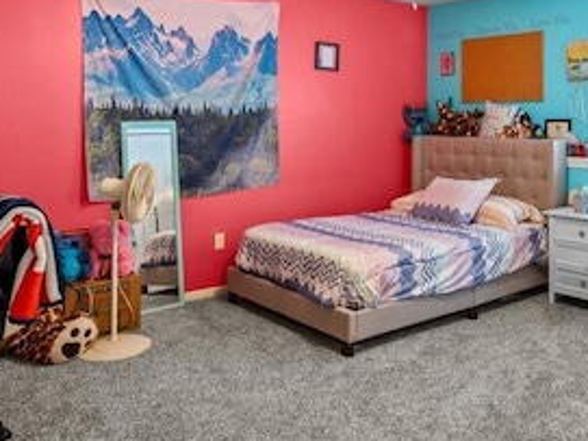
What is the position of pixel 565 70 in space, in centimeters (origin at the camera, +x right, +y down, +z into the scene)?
(210, -116, 451)

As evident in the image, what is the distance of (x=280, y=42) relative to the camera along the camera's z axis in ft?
16.0

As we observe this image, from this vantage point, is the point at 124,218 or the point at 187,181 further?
the point at 187,181

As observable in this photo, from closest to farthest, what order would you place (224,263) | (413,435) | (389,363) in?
(413,435)
(389,363)
(224,263)

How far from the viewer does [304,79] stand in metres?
5.04

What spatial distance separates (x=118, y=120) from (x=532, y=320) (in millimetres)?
3017

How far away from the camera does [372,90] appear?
17.9ft

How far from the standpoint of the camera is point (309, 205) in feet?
17.3

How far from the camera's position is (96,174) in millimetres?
4309

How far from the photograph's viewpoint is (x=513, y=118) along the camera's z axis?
4.94 meters

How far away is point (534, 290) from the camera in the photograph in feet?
15.2

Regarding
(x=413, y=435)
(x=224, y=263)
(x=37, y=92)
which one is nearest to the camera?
(x=413, y=435)

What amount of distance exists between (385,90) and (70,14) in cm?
263

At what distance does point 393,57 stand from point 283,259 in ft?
8.01

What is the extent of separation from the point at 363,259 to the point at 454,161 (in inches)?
80.6

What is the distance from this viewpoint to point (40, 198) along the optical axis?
419 centimetres

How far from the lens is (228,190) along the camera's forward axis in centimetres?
482

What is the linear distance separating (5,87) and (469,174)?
11.2ft

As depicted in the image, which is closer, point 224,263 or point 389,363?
point 389,363

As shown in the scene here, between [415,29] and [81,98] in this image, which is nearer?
[81,98]

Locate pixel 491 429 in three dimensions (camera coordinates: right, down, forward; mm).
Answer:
(854, 883, 2705)

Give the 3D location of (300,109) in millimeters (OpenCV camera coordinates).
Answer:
(69, -904, 5063)

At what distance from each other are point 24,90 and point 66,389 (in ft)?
5.95
